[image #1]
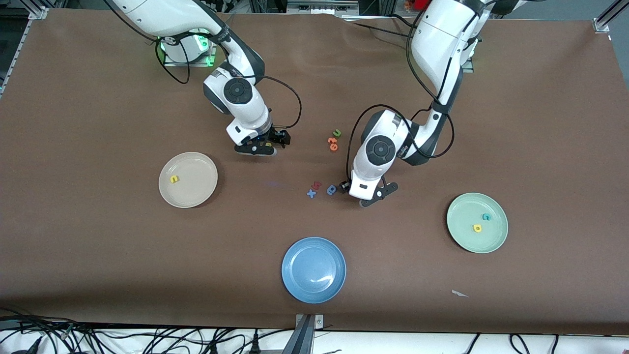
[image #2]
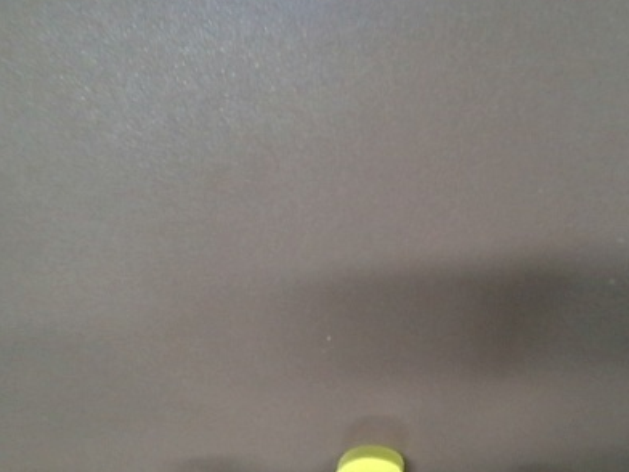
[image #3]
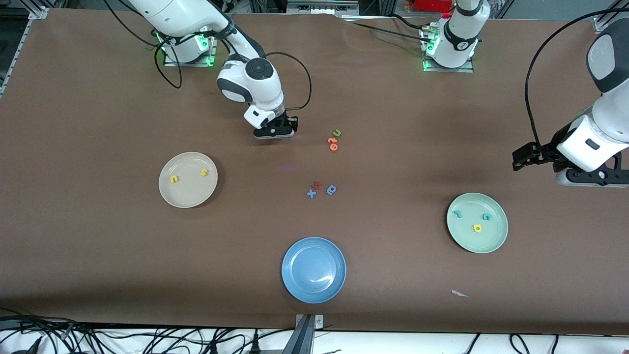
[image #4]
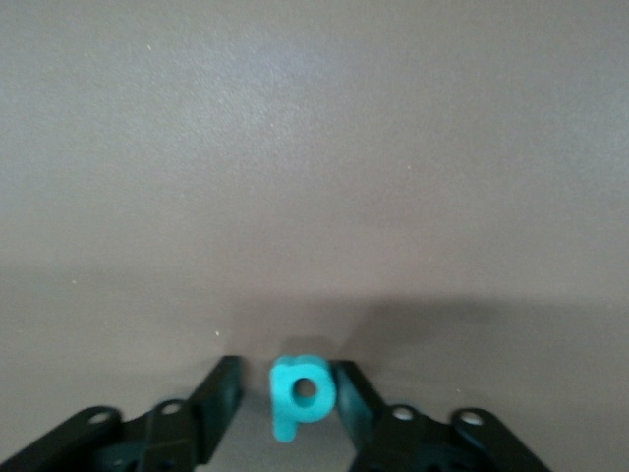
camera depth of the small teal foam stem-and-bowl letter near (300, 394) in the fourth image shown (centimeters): 15
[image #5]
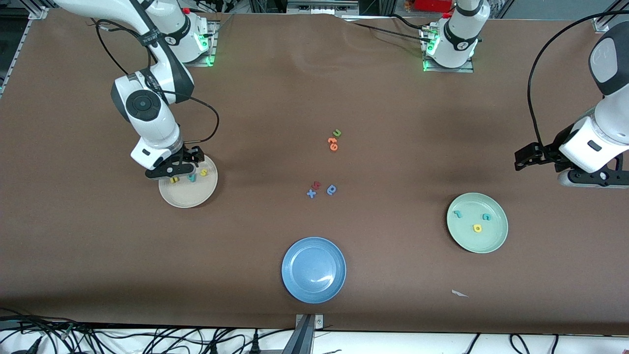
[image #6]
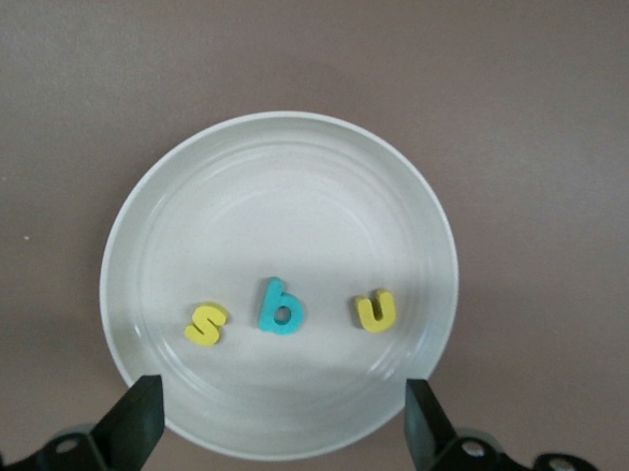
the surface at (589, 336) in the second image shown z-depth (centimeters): 16
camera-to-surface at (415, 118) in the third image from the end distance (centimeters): 14
